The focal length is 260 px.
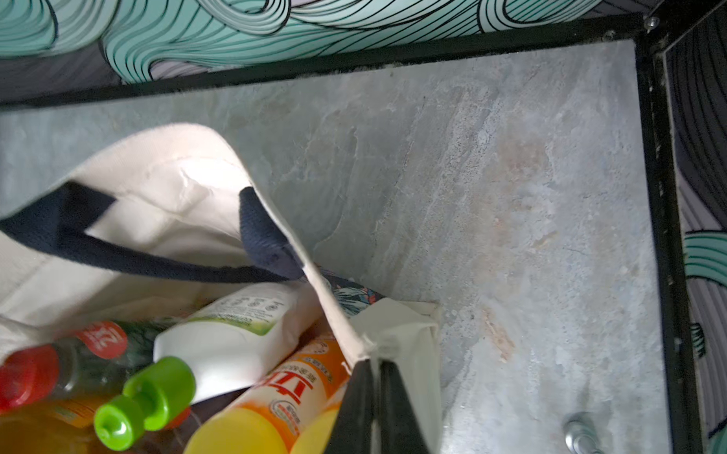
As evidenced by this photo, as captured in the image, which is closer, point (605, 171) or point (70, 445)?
point (70, 445)

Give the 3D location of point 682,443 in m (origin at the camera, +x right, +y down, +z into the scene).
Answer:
(0.305, 0.193, 0.243)

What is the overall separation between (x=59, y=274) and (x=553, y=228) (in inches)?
16.67

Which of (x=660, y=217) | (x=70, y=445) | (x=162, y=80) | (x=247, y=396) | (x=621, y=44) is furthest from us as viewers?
(x=162, y=80)

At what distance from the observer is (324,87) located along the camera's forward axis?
1.182 feet

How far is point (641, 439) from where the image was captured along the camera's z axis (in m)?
0.243

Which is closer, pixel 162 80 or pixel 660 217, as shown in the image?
pixel 660 217

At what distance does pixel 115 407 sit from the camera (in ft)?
0.442

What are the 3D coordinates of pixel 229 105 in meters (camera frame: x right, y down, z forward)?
(-0.194, -0.164, 0.389)

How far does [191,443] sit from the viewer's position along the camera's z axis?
13.1cm

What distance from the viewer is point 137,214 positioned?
178mm

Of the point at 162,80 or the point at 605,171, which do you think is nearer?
the point at 605,171

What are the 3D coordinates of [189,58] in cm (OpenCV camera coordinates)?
(-26.3, -23.8, 40.8)

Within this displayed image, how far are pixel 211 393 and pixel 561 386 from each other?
312mm

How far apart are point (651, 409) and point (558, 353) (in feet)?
0.291

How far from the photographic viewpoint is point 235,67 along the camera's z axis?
0.413m

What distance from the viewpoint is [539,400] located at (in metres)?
0.263

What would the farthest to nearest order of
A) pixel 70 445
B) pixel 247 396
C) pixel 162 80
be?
pixel 162 80
pixel 70 445
pixel 247 396

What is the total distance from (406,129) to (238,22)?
0.253 metres

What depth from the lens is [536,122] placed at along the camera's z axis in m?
0.297

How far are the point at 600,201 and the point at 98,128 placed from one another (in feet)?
2.312

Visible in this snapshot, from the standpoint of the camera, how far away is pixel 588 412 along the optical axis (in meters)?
0.254

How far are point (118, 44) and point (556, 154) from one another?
599mm
